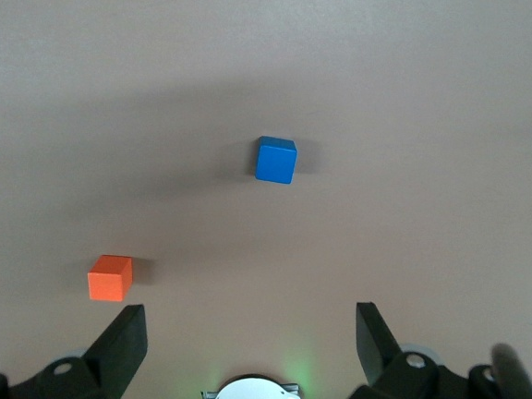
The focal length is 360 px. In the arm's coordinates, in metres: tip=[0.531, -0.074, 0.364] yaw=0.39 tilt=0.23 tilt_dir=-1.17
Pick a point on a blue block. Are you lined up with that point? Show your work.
Blue block: pixel (277, 153)
Going straight down, the gripper lands at: (263, 131)
Offset right in the picture: about 0.020 m
Offset up in the picture: about -0.020 m
Picture right, in the arm's axes = (cos(yaw), sin(yaw)) = (cos(0.39), sin(0.39)) = (0.925, 0.380)
Picture up, in the arm's axes = (-sin(yaw), cos(yaw)) = (-0.380, 0.925)
Move = offset right * picture right + offset up * picture up = 0.020 * (0.925, 0.380) + (-0.020) * (-0.380, 0.925) = (0.026, -0.011) m
Target = tip + move = (0.531, -0.074) + (0.026, -0.011) = (0.557, -0.085) m
Length of the move = sqrt(0.026^2 + (-0.011)^2) = 0.028 m
Lined up (within 0.02 m)? 0.028 >= 0.02, so no
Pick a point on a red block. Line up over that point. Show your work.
Red block: pixel (111, 273)
Going straight down, the gripper lands at: (263, 131)
Offset right in the picture: about -0.232 m
Offset up in the picture: about -0.201 m
Picture right, in the arm's axes = (cos(yaw), sin(yaw)) = (cos(0.39), sin(0.39)) = (0.925, 0.380)
Picture up, in the arm's axes = (-sin(yaw), cos(yaw)) = (-0.380, 0.925)
Move = offset right * picture right + offset up * picture up = -0.232 * (0.925, 0.380) + (-0.201) * (-0.380, 0.925) = (-0.138, -0.274) m
Target = tip + move = (0.531, -0.074) + (-0.138, -0.274) = (0.393, -0.348) m
Length of the move = sqrt((-0.138)^2 + (-0.274)^2) = 0.307 m
Lined up before the move (within 0.02 m)? 0.307 >= 0.02, so no
